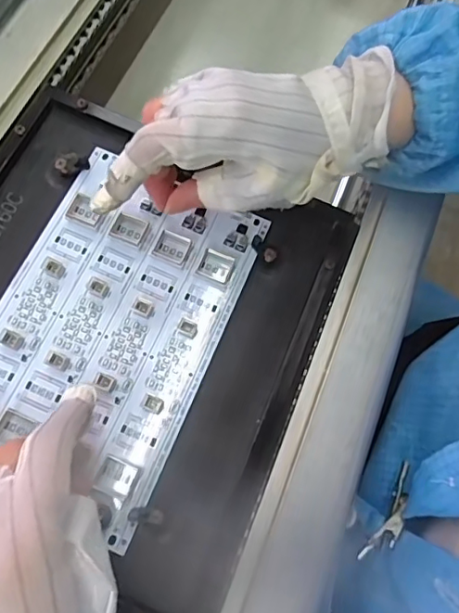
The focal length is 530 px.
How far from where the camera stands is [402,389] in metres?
0.37

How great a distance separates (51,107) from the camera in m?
0.35

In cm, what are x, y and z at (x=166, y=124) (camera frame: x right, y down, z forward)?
(-3.2, -9.2, 25.7)

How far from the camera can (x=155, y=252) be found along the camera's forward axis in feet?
1.12

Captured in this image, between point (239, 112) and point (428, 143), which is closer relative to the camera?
point (239, 112)

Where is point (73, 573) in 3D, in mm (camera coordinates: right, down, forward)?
(-62, 105, 234)

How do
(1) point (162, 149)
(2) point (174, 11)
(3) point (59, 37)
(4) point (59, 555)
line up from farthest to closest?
(2) point (174, 11), (3) point (59, 37), (1) point (162, 149), (4) point (59, 555)

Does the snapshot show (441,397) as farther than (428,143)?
Yes

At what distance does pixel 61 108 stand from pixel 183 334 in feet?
0.57

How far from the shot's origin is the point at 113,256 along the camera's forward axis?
34.0 centimetres

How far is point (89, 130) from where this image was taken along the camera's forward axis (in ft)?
1.17

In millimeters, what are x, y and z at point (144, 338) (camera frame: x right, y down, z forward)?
(-51, 17, 330)

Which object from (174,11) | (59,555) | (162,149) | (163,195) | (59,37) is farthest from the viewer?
(174,11)

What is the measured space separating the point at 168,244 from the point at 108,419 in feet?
0.36

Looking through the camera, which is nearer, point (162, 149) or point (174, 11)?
point (162, 149)

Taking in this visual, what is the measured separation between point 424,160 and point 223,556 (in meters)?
0.25

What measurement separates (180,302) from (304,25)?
15.16 inches

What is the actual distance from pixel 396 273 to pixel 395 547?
0.16 meters

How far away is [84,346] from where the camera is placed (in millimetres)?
326

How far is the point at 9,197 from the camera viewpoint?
0.34m

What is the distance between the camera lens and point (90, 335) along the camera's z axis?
0.33 m

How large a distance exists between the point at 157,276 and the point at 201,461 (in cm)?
11.2

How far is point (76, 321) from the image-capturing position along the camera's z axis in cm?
32.9
